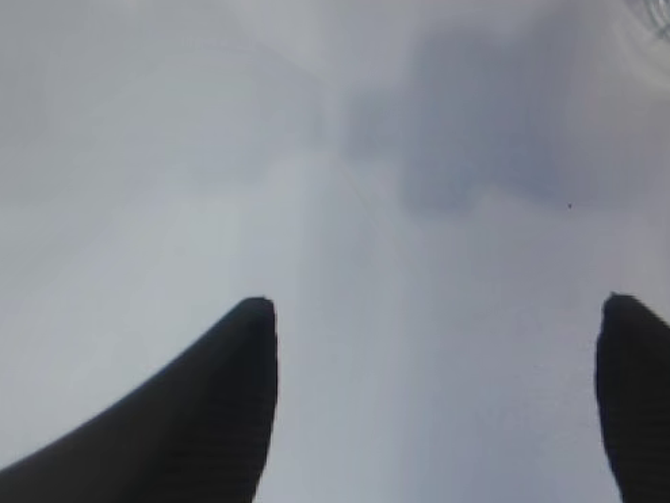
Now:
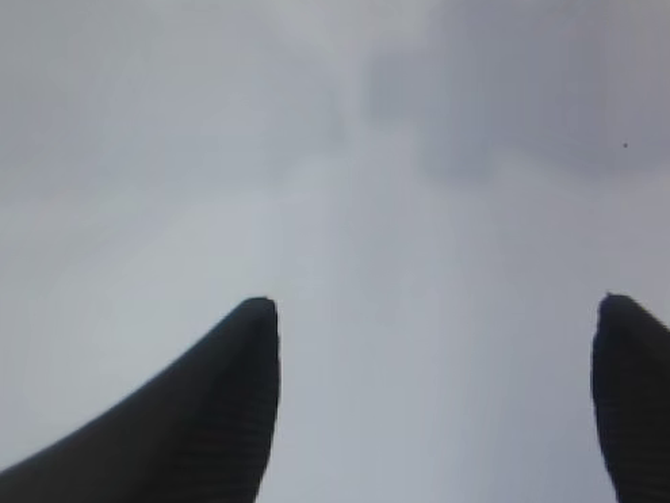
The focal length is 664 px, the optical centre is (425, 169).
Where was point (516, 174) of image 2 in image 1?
[462, 227]
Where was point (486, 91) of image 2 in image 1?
[437, 145]
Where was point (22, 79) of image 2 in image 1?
out of view
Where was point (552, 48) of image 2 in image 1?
[502, 108]
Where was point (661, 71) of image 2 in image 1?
[603, 136]
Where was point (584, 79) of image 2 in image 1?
[531, 139]
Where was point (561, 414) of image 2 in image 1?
[493, 468]
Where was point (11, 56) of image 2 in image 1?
out of view
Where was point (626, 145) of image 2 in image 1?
[567, 205]
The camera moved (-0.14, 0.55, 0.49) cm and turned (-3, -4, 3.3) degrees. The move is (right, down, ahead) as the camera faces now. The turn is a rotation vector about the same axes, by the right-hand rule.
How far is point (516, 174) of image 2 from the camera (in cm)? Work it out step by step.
Same point in image 1: (462, 227)
Lens distortion: small
Without the rotation = (462, 227) rotated by (3, 4, -3.3) degrees = (511, 189)
Shift in y = 189 - 174 = 15 px
Pixels from centre = 189 - 169 = 20 px
Depth = (focal length * move down - pixels from centre * move ahead) / shift = (664 * 0.55 - 20 * 0.49) / 15 = (365.2 - 9.8) / 15 = 355.4 / 15 = 23.7 cm
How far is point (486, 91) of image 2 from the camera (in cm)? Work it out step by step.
Same point in image 1: (437, 145)
Lens distortion: small
Without the rotation = (437, 145) rotated by (3, 4, -3.3) degrees = (481, 108)
Shift in y = 108 - 91 = 17 px
Pixels from centre = 108 - 169 = -61 px
Depth = (focal length * move down - pixels from centre * move ahead) / shift = (664 * 0.55 - (-61) * 0.49) / 17 = (365.2 - (-29.89)) / 17 = 395.09 / 17 = 23.2 cm
